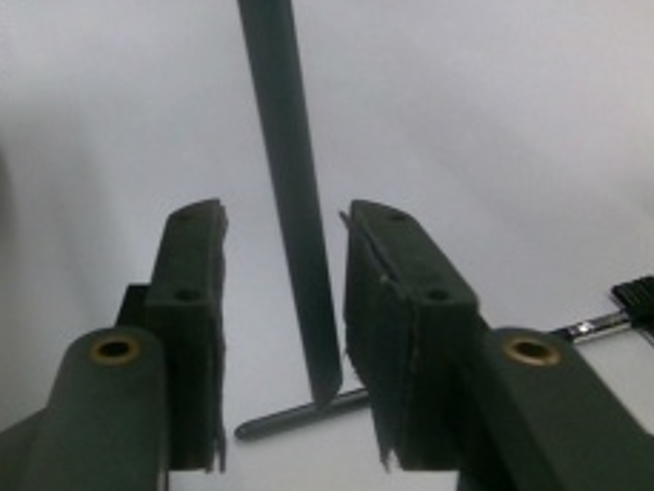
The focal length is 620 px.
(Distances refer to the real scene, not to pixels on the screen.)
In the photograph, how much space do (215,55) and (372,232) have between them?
30.9 centimetres

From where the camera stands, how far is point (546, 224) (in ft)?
0.853

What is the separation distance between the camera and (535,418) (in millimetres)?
61

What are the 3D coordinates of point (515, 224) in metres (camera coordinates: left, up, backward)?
(-0.073, 0.009, -0.261)

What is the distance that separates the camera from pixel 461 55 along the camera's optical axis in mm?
353

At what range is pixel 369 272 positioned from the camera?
0.286 feet

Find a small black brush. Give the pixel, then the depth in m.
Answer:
[626,312], 0.228 m

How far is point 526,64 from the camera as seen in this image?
0.343 m

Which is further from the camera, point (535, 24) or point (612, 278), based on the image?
point (535, 24)

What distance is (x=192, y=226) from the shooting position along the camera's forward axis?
0.325 ft

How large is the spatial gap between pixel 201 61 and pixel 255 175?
0.390ft

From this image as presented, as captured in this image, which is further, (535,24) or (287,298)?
(535,24)

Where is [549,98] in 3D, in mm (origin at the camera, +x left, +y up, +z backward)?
(-107, 73, -320)

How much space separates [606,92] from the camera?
12.65 inches

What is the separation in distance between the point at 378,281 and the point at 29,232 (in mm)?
231

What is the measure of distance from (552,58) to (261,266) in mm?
206

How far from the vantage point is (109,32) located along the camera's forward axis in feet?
1.311

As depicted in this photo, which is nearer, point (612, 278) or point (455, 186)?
point (612, 278)
